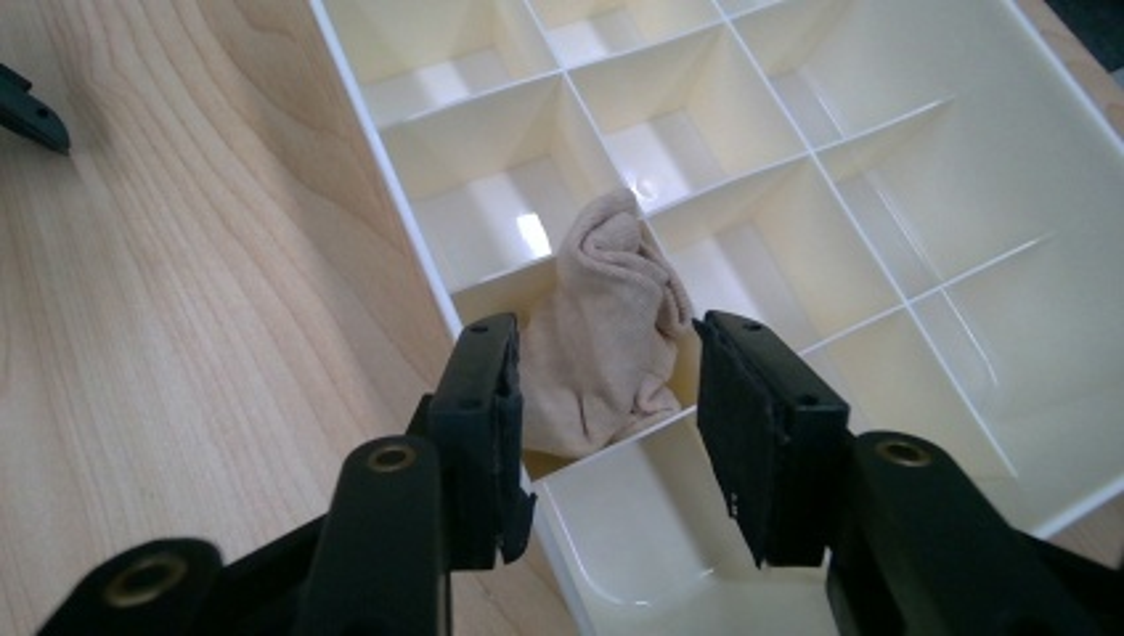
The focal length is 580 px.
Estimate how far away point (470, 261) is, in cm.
21.5
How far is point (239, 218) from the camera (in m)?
0.212
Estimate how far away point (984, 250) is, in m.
0.209
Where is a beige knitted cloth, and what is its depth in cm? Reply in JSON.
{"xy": [605, 324], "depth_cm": 15.5}
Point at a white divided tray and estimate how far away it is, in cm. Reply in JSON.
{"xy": [865, 152], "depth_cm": 21.5}
